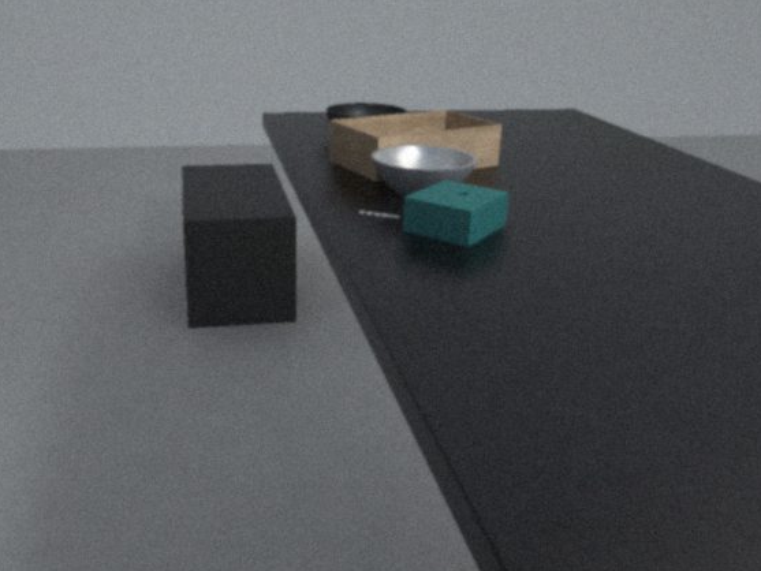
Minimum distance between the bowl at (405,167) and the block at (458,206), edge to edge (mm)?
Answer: roughly 19mm
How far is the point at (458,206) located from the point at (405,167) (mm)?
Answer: roughly 149mm
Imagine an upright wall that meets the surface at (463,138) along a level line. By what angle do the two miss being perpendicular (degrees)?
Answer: roughly 90°
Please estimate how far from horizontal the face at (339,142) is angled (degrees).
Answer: roughly 90°
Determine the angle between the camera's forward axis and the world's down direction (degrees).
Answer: roughly 67°
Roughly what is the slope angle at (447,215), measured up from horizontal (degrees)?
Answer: roughly 90°
